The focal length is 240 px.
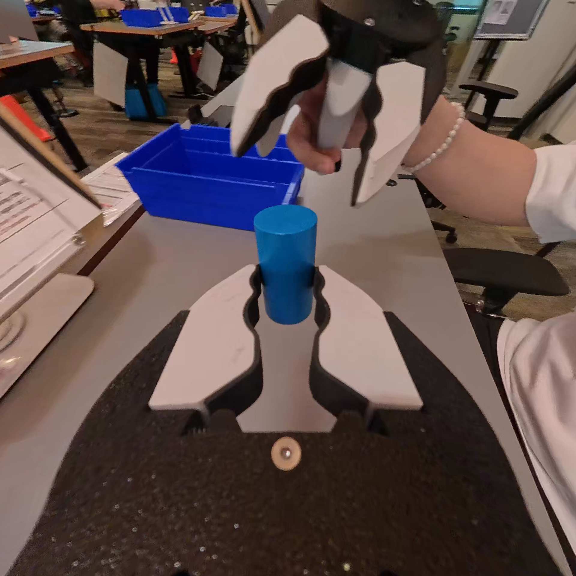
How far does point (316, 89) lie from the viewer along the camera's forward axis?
0.578ft

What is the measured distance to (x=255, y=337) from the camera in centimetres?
8.2

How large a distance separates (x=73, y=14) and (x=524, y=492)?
4.332 meters

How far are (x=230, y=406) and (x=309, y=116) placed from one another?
0.692ft

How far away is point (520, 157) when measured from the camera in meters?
0.273

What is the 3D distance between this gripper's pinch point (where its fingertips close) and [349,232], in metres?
0.354

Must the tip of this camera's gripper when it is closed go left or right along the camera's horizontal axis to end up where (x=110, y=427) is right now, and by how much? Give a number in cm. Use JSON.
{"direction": "left", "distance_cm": 4.1}

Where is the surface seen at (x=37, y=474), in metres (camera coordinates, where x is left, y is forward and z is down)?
(0.235, 0.227, 0.175)

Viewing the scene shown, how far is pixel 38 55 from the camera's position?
1.313m

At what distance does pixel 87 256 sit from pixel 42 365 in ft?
0.638

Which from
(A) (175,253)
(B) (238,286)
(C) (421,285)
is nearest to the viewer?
(B) (238,286)

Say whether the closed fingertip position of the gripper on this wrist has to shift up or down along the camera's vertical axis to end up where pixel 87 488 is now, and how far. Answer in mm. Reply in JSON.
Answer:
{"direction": "down", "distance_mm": 50}

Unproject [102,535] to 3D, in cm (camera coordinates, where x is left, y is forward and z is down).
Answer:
(3.0, 3.9, 4.0)

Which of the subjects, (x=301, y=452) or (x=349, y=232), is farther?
(x=349, y=232)

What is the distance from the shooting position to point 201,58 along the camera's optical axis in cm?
332.1

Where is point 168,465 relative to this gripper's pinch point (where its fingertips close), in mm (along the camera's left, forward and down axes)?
(23, -96, 45)

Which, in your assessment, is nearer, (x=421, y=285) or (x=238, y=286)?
(x=238, y=286)

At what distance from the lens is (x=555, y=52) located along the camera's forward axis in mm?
2577

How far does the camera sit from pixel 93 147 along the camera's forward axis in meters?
2.351

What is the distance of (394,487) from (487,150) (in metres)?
0.349

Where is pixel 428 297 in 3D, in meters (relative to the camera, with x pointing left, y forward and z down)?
(-0.214, 0.367, 0.015)

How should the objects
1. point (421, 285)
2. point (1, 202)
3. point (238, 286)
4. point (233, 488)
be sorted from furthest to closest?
point (421, 285), point (1, 202), point (238, 286), point (233, 488)

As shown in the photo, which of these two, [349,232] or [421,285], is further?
[349,232]

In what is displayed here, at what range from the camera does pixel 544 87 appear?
109.69 inches

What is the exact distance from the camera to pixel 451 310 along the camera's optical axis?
0.353m

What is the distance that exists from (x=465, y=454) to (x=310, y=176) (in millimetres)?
634

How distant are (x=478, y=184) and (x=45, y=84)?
2.243 m
